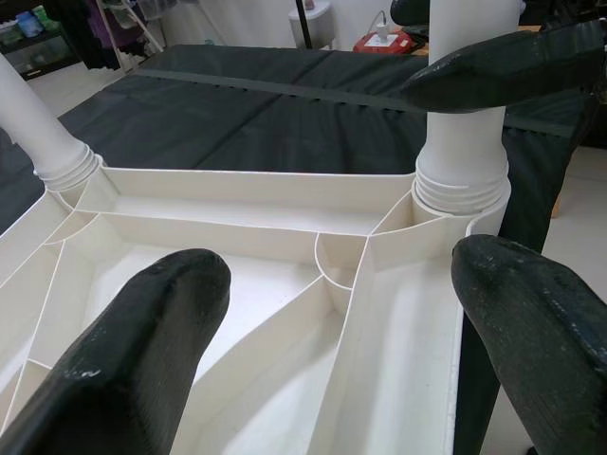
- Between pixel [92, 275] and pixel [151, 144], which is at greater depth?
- Pixel [151, 144]
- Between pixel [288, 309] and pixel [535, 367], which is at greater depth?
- Pixel [288, 309]
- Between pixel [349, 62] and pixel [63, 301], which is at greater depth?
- Pixel [349, 62]
